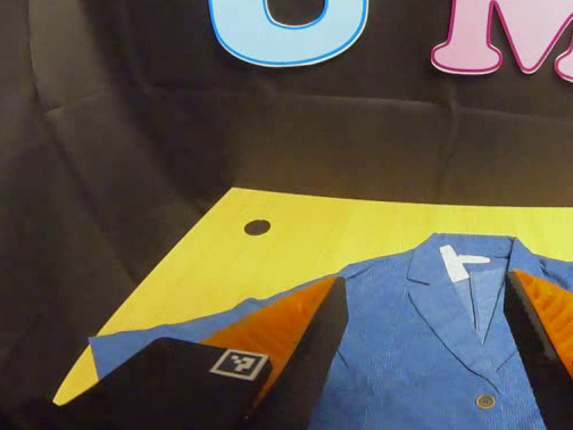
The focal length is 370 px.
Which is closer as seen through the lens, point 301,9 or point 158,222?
point 301,9

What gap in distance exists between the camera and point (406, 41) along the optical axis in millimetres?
502

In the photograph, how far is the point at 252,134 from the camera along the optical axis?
0.750m

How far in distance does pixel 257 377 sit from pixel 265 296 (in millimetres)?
525

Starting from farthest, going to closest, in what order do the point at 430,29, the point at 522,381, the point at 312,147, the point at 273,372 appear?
the point at 312,147 → the point at 430,29 → the point at 522,381 → the point at 273,372

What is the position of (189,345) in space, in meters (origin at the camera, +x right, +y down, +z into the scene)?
(-0.032, 0.043, 0.099)

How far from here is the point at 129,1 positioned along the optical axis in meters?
0.623

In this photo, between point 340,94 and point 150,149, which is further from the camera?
point 150,149

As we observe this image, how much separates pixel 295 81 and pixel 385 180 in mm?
285

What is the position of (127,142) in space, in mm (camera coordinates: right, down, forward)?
(-405, -172, 829)

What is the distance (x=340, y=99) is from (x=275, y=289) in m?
0.393

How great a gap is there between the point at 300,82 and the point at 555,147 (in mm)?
503

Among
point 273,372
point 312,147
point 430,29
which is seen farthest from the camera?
point 312,147

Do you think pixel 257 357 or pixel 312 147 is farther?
pixel 312 147

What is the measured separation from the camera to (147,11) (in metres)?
0.627

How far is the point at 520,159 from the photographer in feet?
1.859

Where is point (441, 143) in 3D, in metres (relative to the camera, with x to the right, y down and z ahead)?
(0.283, -0.147, 0.610)

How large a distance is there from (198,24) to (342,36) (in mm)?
300

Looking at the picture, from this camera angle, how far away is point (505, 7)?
1.273ft

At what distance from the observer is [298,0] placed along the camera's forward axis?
51.1 cm

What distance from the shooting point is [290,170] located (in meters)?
0.774

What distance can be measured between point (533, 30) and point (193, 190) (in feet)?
2.748

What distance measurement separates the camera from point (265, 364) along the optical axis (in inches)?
3.56
